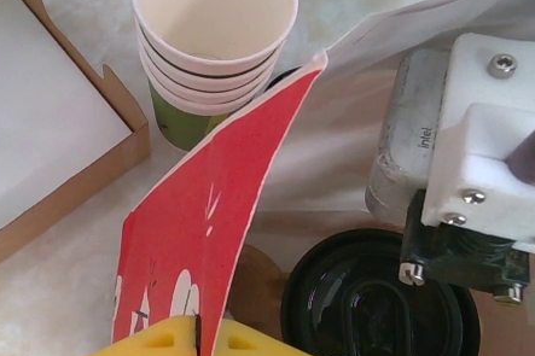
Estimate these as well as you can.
[request] If the goal is alignment with the round black lid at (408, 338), is the correct sideways move for the gripper right or left?
[reply] right
[request] Does 8.7 inches of forward motion overshoot the round black lid, in terms of where the gripper's fingertips end up? (yes/no)
[reply] Yes
